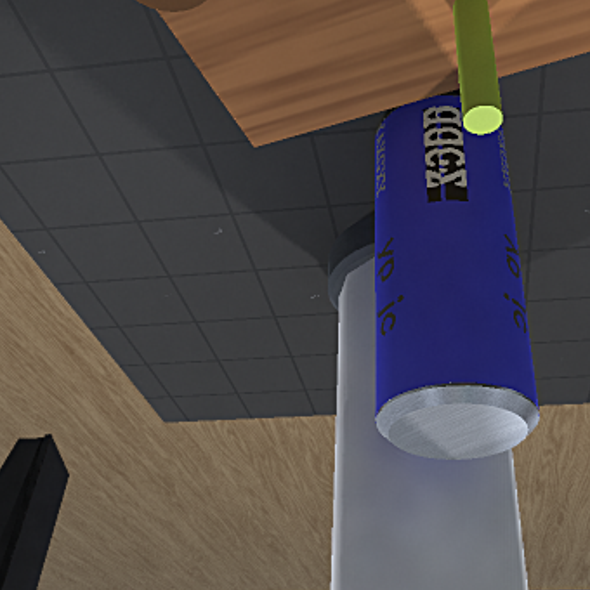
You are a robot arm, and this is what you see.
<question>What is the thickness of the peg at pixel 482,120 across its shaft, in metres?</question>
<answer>0.012</answer>
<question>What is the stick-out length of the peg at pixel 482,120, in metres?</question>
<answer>0.053</answer>
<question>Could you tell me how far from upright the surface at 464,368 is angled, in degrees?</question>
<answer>0</answer>
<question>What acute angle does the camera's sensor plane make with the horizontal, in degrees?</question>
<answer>57</answer>
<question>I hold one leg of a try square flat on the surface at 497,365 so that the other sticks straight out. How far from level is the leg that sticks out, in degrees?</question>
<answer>0</answer>
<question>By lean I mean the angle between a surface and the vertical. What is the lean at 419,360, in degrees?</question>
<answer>0</answer>
